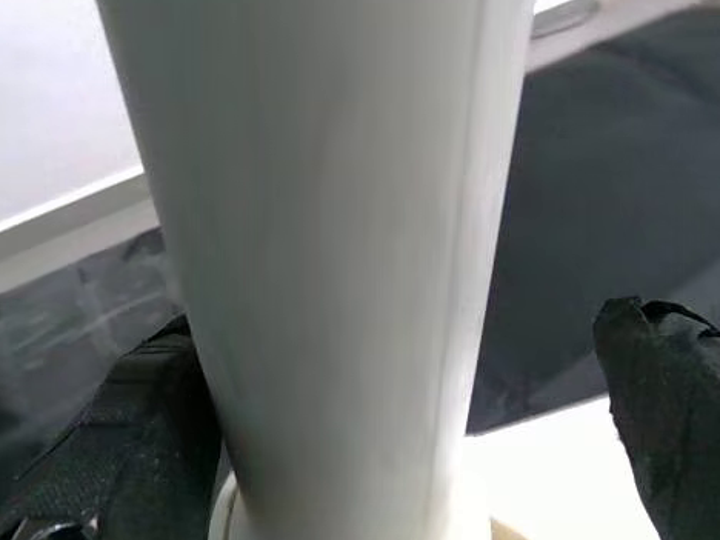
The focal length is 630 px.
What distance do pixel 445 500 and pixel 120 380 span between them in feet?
0.161

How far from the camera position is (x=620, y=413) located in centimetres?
8.9

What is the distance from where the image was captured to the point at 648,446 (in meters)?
0.081

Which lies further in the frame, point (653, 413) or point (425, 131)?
point (653, 413)

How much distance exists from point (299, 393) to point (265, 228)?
2.0cm

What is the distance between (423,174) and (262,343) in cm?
2.4

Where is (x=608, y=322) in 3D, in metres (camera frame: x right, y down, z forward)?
(0.038, 0.008, 0.093)

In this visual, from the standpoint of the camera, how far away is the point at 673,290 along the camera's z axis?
206 millimetres

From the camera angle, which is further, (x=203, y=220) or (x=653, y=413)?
(x=653, y=413)

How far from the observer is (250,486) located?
8.2cm

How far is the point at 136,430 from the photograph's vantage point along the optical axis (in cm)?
6.6

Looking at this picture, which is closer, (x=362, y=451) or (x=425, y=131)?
(x=425, y=131)

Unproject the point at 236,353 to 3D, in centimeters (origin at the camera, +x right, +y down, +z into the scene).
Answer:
(-1.3, 0.9, 6.4)

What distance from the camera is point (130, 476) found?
0.062 m

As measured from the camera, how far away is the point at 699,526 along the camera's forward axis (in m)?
0.071

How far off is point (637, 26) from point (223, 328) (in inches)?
14.67

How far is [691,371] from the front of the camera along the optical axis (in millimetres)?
73

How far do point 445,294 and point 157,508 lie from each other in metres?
0.039

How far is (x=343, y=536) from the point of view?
81 millimetres

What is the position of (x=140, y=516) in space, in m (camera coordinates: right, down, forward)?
(-0.023, 0.026, 0.064)

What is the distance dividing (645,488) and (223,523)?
0.063m
